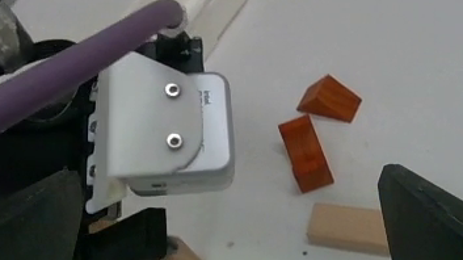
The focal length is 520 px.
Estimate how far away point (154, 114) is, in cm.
18.6
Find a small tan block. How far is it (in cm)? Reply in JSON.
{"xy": [352, 229], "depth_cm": 39.9}
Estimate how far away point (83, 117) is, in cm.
23.9
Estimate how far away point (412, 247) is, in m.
0.120
